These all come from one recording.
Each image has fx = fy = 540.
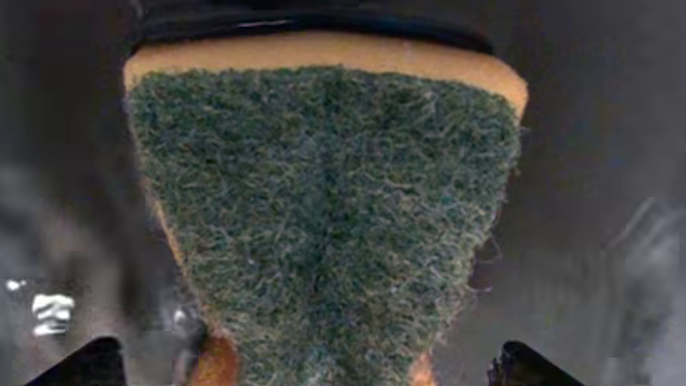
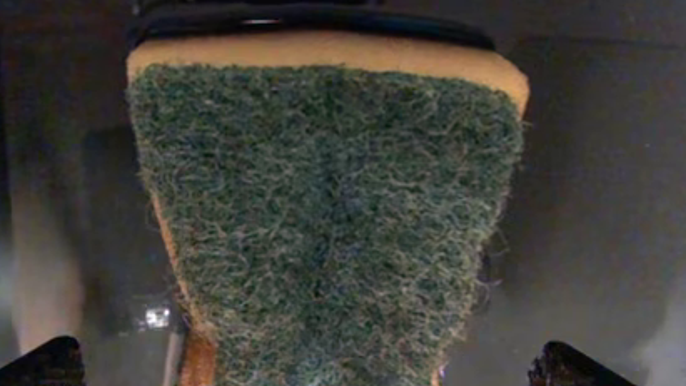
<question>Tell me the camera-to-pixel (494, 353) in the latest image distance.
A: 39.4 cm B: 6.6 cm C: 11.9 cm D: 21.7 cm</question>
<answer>C</answer>
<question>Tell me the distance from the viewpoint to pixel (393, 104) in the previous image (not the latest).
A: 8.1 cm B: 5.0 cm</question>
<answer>A</answer>
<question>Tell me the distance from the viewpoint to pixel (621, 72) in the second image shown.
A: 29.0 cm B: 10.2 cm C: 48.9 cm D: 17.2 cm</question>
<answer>B</answer>
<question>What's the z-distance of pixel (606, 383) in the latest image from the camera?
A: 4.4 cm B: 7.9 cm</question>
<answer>B</answer>
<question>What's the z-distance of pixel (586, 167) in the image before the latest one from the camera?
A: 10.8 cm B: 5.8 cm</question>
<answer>A</answer>
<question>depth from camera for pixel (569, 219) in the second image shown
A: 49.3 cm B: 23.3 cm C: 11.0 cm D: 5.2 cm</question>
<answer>C</answer>
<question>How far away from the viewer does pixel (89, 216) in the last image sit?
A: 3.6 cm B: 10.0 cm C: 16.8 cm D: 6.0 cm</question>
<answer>B</answer>
